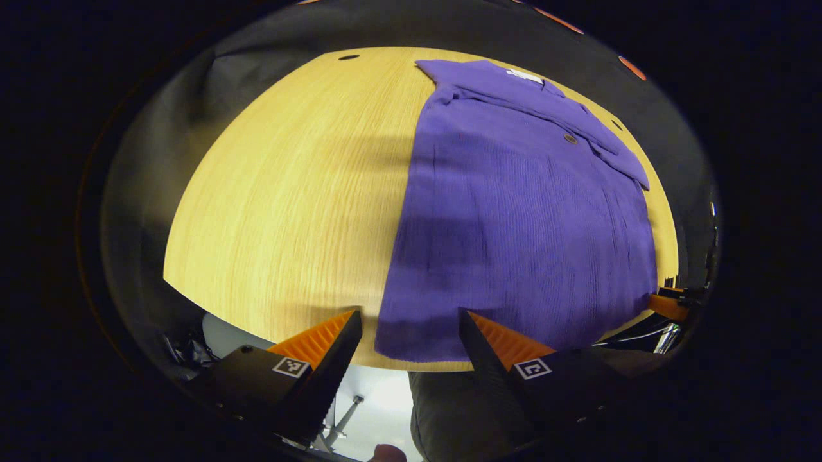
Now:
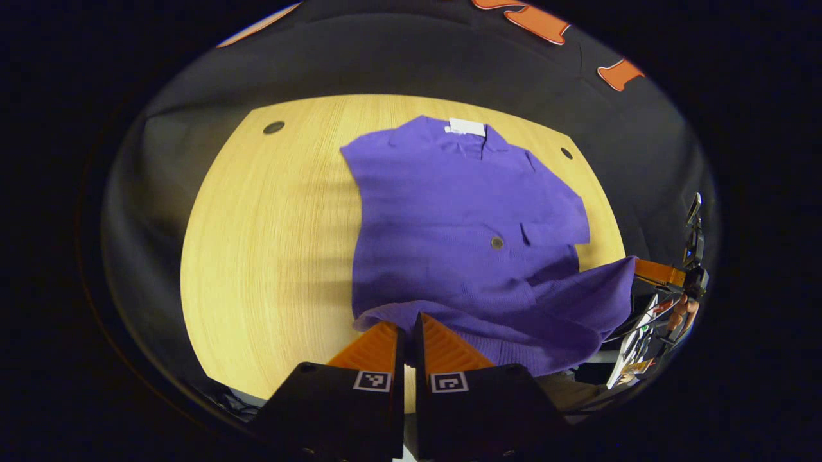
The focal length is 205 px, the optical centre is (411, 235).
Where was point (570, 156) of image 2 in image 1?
[620, 128]
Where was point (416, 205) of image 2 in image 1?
[488, 95]
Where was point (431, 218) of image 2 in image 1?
[503, 104]
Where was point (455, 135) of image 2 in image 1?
[516, 77]
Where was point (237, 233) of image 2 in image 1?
[298, 104]
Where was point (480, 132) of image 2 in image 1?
[538, 81]
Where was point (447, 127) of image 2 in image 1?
[508, 71]
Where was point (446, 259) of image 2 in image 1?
[522, 128]
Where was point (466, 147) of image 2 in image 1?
[527, 84]
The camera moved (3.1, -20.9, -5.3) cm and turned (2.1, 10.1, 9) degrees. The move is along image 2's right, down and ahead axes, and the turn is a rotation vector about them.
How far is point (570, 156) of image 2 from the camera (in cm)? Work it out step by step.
In image 1: (620, 128)
Lens distortion: too large to triangulate
Depth by eye ≈ 49.1 cm
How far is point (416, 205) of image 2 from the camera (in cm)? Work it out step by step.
In image 1: (488, 95)
Lens distortion: too large to triangulate
Depth by eye ≈ 32.1 cm
